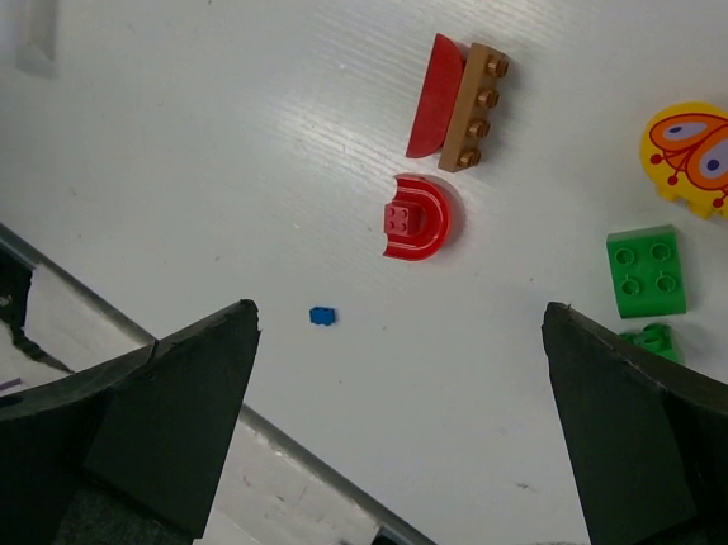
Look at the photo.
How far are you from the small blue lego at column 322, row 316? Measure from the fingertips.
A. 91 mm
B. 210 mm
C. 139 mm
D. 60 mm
B. 210 mm
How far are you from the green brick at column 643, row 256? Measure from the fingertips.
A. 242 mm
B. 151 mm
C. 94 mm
B. 151 mm
